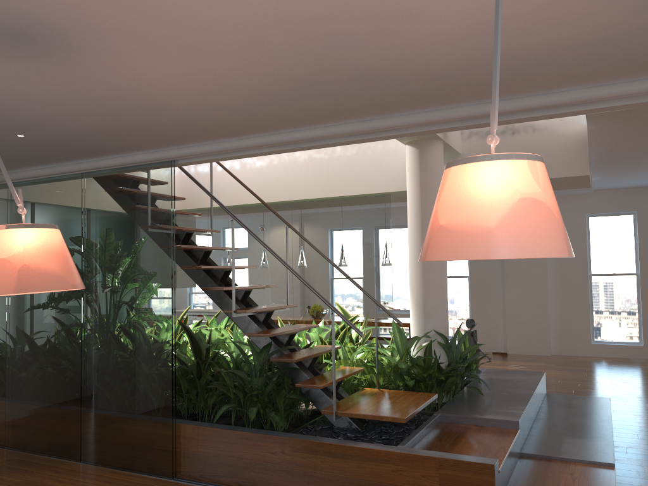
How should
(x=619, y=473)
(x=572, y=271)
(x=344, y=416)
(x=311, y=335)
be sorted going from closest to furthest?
(x=344, y=416) → (x=619, y=473) → (x=311, y=335) → (x=572, y=271)

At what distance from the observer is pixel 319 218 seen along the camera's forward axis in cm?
631

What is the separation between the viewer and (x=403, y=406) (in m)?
3.79

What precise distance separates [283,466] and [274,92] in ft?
7.76

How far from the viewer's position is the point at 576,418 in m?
4.83

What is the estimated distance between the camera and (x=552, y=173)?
16.7 feet

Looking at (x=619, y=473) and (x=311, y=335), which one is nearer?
(x=619, y=473)

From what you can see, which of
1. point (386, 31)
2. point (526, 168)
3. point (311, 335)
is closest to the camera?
point (526, 168)

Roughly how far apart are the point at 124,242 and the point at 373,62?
104 inches

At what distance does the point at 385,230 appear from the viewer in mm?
5955

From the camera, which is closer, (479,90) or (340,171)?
(479,90)

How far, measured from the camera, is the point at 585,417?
4.84m

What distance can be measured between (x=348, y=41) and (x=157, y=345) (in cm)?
275

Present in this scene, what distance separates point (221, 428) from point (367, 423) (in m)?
1.04

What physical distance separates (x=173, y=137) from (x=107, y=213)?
1.09 meters

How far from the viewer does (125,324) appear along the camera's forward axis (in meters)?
4.22

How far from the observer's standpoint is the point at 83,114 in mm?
3121

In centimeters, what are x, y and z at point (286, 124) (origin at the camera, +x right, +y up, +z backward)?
(-23, 72, -341)

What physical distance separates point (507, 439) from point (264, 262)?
3.61 metres

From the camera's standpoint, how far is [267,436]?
3717 millimetres

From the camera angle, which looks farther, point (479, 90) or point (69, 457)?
point (69, 457)

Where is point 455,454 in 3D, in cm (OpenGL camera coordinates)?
(77, -124, -328)

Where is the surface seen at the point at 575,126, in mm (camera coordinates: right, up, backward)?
(2258, 1042, -5037)
